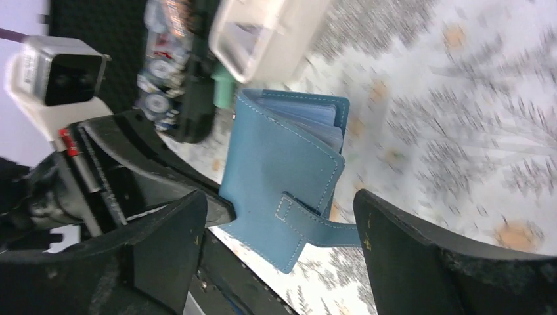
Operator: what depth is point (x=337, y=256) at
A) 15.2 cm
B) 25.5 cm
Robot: B
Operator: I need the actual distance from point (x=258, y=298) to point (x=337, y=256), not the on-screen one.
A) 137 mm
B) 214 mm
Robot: A
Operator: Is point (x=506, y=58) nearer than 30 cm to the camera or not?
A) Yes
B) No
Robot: A
